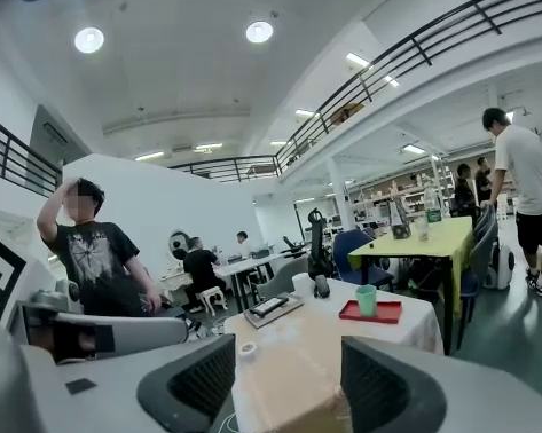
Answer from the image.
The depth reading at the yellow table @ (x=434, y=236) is 0.73m.
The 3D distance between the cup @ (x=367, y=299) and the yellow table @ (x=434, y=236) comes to 0.73m.
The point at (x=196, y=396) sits 0.04m from the camera.
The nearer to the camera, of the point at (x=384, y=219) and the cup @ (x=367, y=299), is the cup @ (x=367, y=299).
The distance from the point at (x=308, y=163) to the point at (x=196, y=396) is 4.81m.
